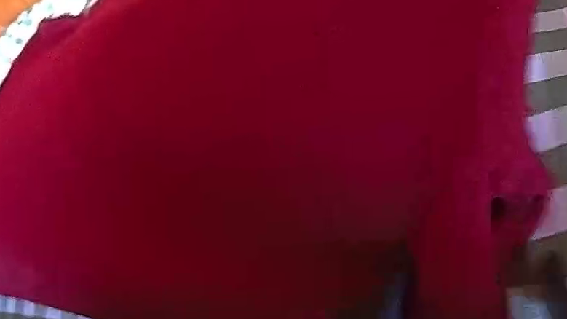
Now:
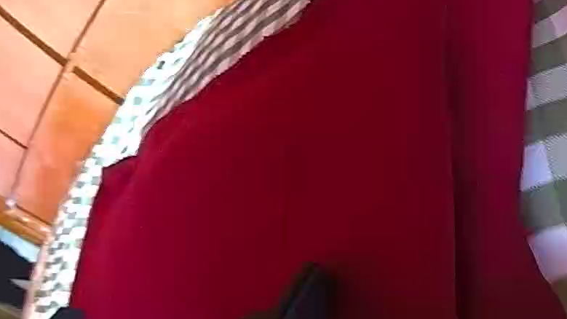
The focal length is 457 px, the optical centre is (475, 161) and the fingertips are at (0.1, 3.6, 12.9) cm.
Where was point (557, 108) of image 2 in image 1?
[552, 34]
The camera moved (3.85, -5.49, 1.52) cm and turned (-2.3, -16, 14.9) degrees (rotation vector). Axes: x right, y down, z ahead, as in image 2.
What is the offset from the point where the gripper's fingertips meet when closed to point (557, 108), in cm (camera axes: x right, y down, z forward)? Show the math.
Same point in image 1: (552, 34)
Lens distortion: small
With the camera's turn undone = (552, 34) rotated by (2.3, 16, -14.9) degrees = (651, -32)
Shift in y = -32 - 108 = -140 px
Pixels from centre = -32 - 161 = -193 px
Depth = (focal length * move down - pixels from centre * move ahead) / shift = (457 * (-5.49) - (-193) * 1.52) / (-140) = (-2508.93 - (-293.36)) / (-140) = -2215.57 / (-140) = 15.8 cm
Right of the camera = (x - centre x) * depth / focal length = (557 - 475) * 15.8 / 457 = 2.8 cm
Down from the camera = (y - centre y) * depth / focal length = (108 - 161) * 15.8 / 457 = -1.8 cm
From the fingertips = (right, down, depth) - fingertips = (2.8, -1.8, 15.8) - (0.1, 3.6, 12.9) = (2.7, -5.4, 2.9) cm
If I closed now, would that point be between the fingertips? no
